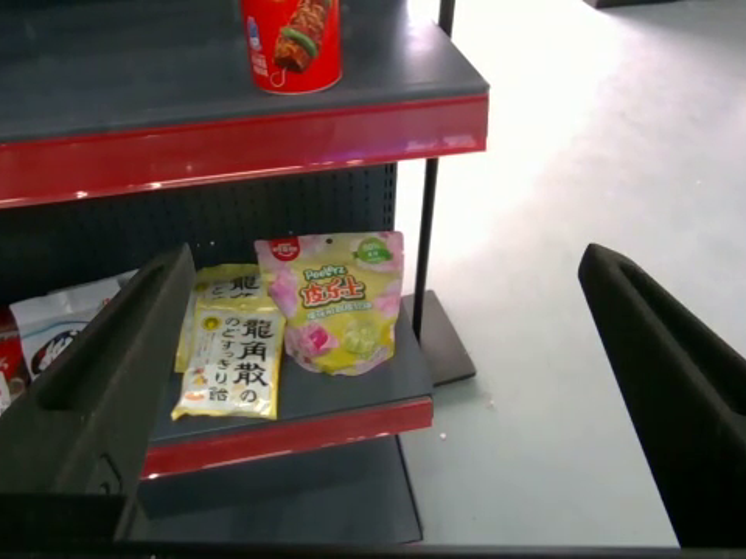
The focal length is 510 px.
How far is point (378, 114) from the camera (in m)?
0.359
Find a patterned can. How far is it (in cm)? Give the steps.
Position in the image: (292, 25)
Edge pixels: (249, 46), (339, 46)
Size in pixels = 339 - 249 = 90 px
Physical size ≈ 6.2 cm
Distance from the camera = focal length × physical size / size in pixels = 510 × 6.2 / 90 = 35.1 cm
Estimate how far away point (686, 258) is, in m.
1.702
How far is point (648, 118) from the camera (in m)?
2.306
